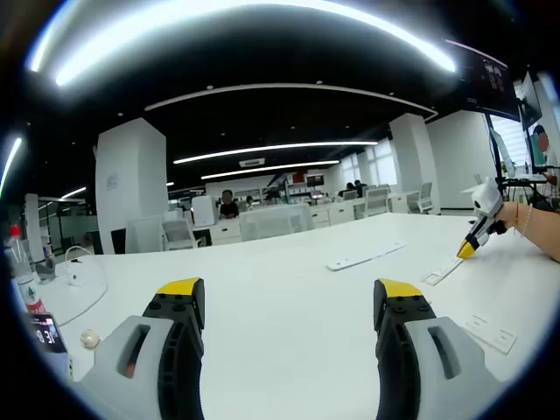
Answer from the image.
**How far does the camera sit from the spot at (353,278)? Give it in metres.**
approx. 0.481 metres

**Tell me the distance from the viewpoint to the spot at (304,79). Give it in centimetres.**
approx. 265.4 centimetres

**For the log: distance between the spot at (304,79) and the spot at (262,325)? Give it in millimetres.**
approx. 3397 millimetres

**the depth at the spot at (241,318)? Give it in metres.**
approx. 0.353 metres

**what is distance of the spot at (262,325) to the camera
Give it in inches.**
approx. 12.6 inches

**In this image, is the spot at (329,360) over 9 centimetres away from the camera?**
yes

